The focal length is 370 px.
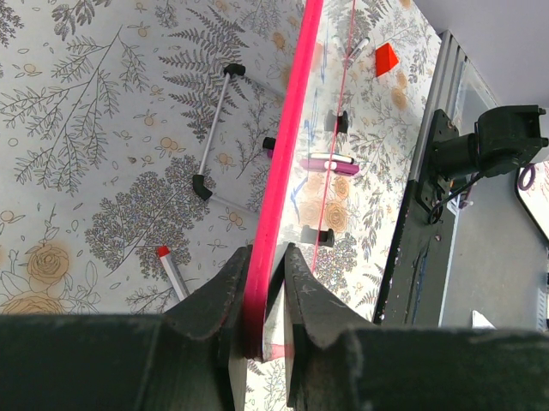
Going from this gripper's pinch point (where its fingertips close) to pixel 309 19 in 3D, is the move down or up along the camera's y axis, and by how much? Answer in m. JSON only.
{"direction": "up", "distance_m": 0.087}

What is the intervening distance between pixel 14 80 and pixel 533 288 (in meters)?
0.952

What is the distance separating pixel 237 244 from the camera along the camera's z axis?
36.7cm

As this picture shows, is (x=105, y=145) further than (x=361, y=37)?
No

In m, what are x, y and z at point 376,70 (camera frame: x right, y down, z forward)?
(0.156, -0.208, 0.570)

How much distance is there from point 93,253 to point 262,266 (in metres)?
0.234

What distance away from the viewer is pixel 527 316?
0.745m

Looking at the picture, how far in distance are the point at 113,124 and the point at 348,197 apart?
29.3 centimetres

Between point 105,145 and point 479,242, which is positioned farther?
point 479,242

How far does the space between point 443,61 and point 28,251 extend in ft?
2.435

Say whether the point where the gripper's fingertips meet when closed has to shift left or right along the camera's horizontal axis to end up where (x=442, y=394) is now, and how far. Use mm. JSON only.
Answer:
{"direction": "right", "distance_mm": 18}

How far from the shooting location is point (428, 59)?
679mm

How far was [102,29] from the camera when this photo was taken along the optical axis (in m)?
0.323

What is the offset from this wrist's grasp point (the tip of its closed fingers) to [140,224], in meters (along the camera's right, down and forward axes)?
(-0.111, -0.004, 0.165)

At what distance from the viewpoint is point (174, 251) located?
0.328 meters

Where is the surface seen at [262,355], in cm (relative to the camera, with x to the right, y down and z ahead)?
(-0.4, 4.3, 10.5)

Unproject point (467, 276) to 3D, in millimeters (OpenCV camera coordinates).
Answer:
(329, 122, 627)

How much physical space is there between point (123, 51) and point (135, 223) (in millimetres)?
157

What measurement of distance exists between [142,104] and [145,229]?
0.372 ft

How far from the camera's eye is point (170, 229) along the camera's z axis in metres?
0.329

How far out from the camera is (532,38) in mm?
714

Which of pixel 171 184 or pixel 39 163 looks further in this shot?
pixel 171 184

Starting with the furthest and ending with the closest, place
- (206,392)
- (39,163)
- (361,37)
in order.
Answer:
1. (361,37)
2. (39,163)
3. (206,392)

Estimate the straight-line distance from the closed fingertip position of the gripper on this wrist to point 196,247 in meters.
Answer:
0.204

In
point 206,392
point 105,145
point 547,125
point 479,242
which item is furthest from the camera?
point 479,242

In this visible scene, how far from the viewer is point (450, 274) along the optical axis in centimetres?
59.2

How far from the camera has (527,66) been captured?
76.2 centimetres
